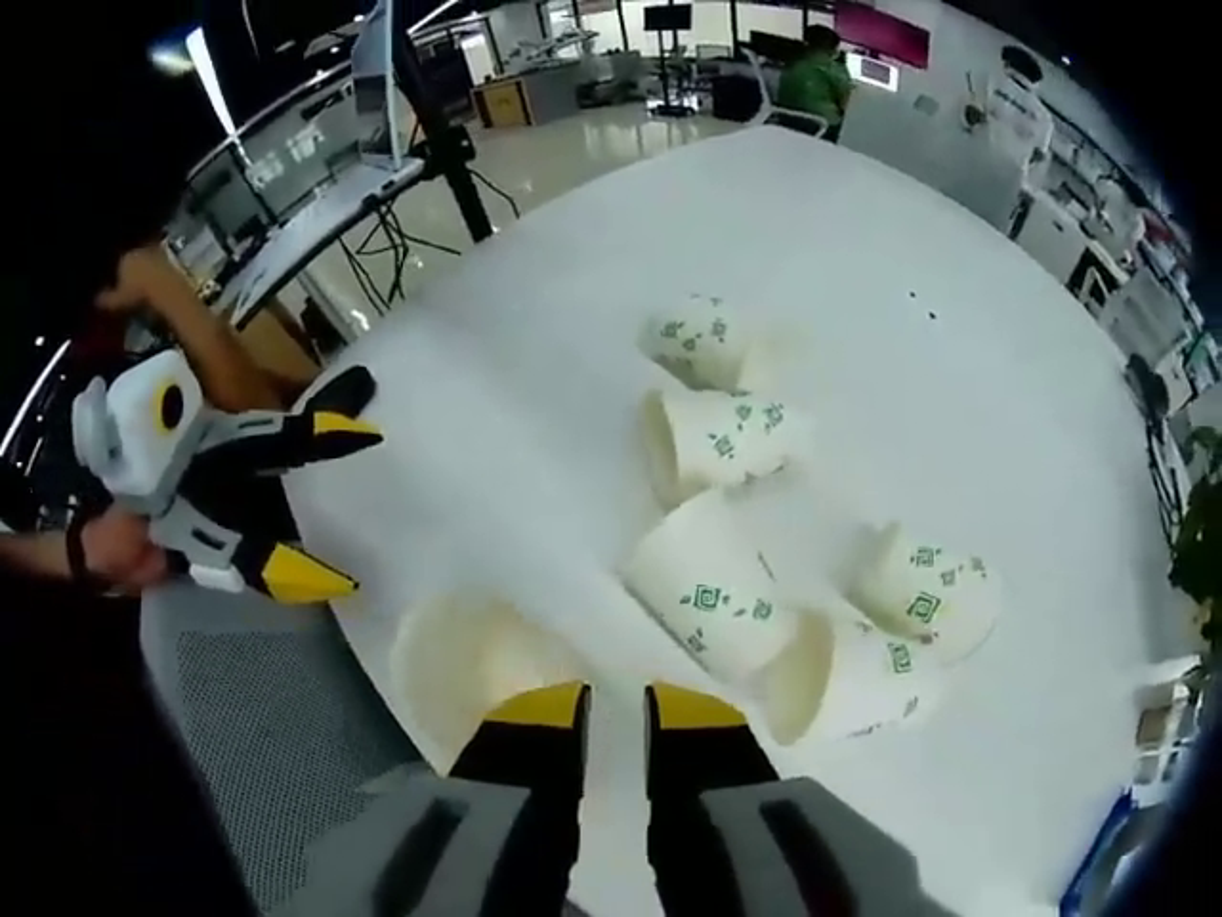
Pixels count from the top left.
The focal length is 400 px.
Query: Does the white paper cup at (701, 581) fit in 100mm of space side to side? Yes or no?
Result: Yes
